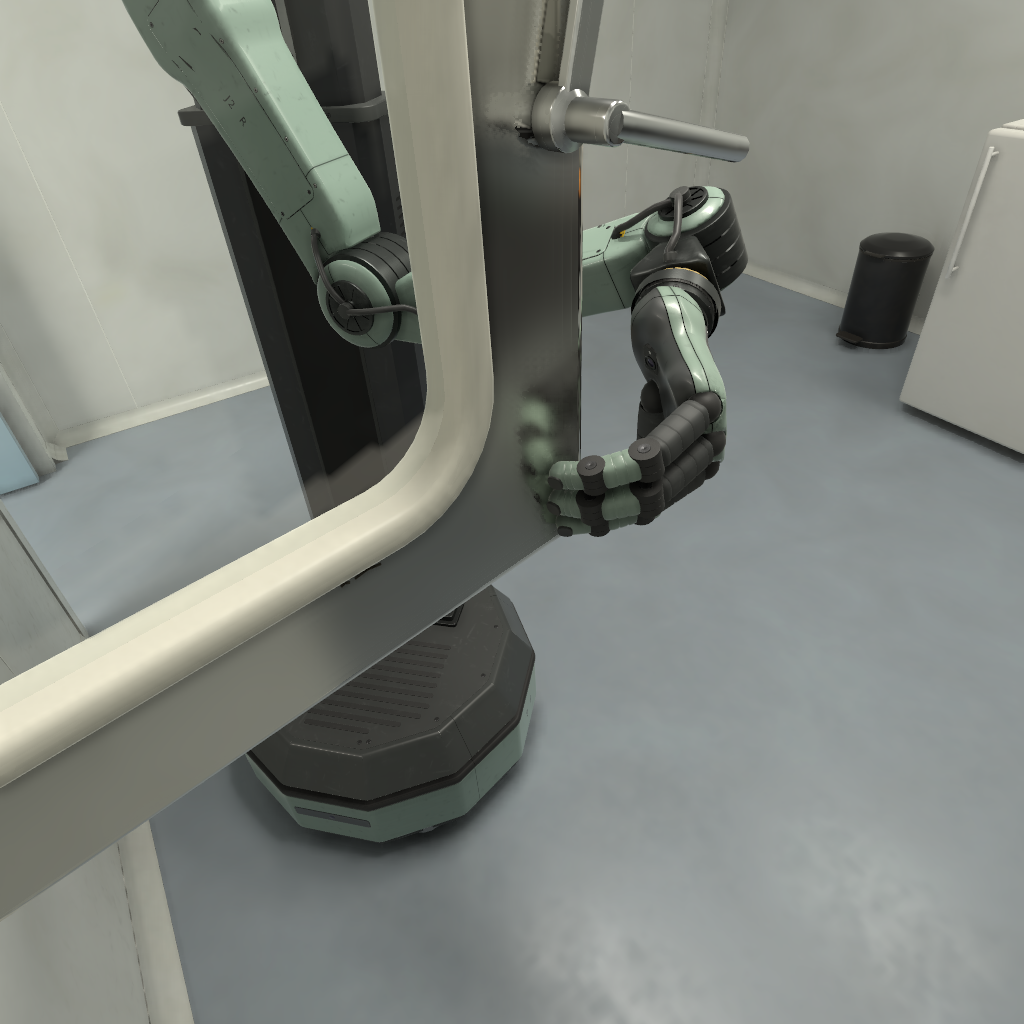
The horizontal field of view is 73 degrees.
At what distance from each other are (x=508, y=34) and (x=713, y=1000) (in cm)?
125.7

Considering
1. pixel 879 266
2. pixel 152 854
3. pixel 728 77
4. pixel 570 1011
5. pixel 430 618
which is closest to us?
pixel 430 618

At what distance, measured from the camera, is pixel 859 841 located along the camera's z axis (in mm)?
1227

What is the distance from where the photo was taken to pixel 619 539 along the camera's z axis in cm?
189.6

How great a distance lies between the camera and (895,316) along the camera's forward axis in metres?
2.599

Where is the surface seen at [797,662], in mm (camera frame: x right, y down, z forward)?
(638, 336, 1540)

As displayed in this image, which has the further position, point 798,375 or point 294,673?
point 798,375

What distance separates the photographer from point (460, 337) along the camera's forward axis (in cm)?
33.2

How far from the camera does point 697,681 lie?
151.5cm

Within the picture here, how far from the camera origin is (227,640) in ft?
1.016

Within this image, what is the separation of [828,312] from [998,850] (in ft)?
7.705

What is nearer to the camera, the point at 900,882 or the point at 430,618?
the point at 430,618

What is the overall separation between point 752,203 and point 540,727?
2.830m

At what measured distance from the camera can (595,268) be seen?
58.0 centimetres

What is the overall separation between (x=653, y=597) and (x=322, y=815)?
3.002 ft

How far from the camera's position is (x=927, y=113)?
248.0cm

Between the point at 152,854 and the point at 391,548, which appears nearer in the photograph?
the point at 391,548

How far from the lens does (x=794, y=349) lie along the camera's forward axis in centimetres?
272.2

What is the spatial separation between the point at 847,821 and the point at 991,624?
0.673 m

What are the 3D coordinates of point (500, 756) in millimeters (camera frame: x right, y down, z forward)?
(-21, 447, 1259)

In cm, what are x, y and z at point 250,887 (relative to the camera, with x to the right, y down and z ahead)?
(-46.4, 66.7, 122.3)

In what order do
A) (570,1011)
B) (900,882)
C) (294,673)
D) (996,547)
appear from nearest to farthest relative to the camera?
(294,673) < (570,1011) < (900,882) < (996,547)

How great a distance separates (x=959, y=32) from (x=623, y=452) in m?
2.848
